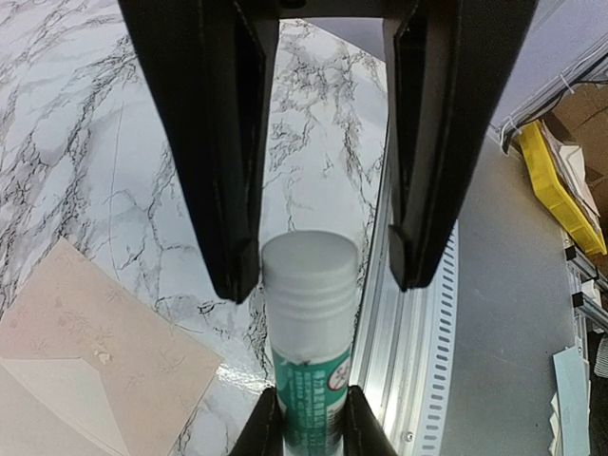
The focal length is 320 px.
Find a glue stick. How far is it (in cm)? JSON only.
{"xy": [309, 266], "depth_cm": 5.5}
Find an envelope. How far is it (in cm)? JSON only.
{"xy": [96, 370], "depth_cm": 18.0}
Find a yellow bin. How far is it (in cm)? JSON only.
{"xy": [549, 190], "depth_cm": 51.4}
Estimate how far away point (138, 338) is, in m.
0.20
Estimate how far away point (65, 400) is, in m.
0.16
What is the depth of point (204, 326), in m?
0.23
